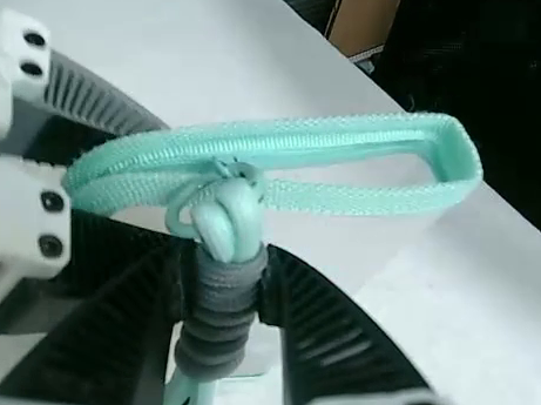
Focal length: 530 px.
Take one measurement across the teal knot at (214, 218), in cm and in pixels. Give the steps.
Actual size ≈ 2.5 cm
Edge pixels: (212, 258), (218, 159)
Apparent size = sqrt((218 - 212)^2 + (258 - 159)^2) = 99 px
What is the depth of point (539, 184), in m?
0.525
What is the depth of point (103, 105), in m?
0.158
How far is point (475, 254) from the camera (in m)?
0.436
